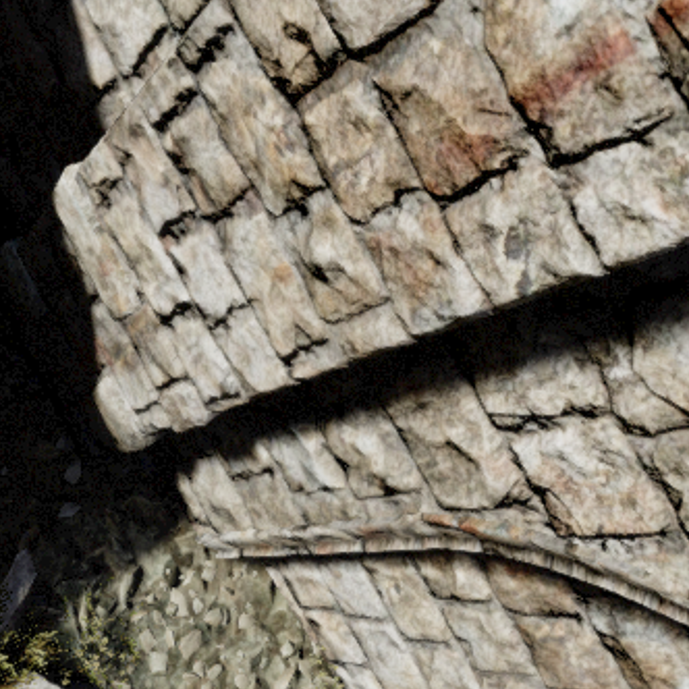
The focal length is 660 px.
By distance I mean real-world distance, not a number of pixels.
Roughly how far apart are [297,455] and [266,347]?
3.16ft

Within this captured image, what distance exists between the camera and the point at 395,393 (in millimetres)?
2795

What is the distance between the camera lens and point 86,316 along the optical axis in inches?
136

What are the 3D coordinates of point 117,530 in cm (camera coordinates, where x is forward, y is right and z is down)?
(421, -139, 109)

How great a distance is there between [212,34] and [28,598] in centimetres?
302

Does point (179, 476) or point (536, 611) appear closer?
point (536, 611)

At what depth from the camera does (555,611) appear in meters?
3.18

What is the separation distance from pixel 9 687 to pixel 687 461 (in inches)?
129

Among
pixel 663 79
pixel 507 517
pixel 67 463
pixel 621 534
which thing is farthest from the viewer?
pixel 67 463

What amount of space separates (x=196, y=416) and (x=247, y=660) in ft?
6.67

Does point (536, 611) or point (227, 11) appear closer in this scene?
point (227, 11)

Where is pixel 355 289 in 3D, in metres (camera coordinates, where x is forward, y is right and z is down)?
(2.18, 0.03, -0.19)

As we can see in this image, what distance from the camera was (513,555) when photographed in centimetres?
284

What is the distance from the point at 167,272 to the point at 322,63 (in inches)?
51.4

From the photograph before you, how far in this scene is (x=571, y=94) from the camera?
1.48 m

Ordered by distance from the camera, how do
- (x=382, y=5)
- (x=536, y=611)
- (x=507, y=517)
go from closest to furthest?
(x=382, y=5) < (x=507, y=517) < (x=536, y=611)

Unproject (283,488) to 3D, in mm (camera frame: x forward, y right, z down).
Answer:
(3635, -330, 728)

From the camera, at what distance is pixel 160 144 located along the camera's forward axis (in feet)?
8.11

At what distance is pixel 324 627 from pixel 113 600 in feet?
4.38

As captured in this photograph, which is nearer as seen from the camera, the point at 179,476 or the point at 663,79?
the point at 663,79

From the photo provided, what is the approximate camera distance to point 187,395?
10.2ft

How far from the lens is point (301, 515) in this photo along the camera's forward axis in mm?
3635

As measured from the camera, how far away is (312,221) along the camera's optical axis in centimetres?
216
